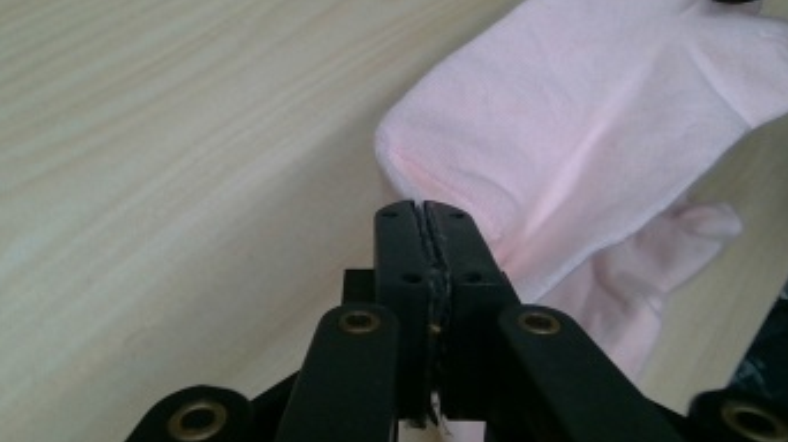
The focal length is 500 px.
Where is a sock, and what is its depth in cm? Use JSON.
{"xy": [563, 125], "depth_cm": 15.9}
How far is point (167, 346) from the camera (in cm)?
17.5
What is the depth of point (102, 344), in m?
0.17
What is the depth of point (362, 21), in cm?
25.0
